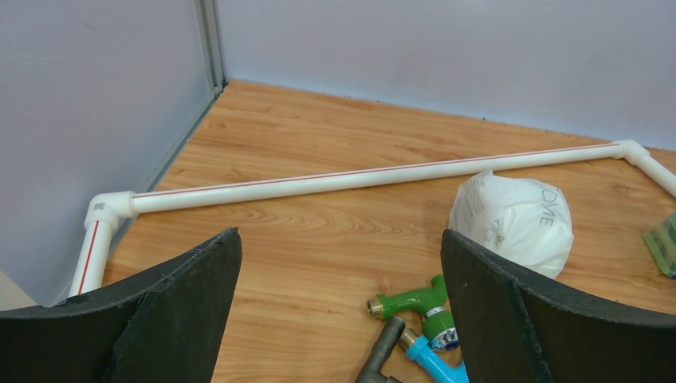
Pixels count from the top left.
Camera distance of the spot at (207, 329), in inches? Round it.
It's about 4 inches away.
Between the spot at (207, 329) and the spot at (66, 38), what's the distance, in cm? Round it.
Straight line: 40 centimetres.
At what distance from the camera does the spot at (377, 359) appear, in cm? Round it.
I'd estimate 33 centimetres.
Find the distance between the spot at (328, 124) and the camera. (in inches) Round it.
25 inches or so.
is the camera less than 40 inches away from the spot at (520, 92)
Yes
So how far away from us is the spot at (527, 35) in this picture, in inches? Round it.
Its depth is about 24 inches.
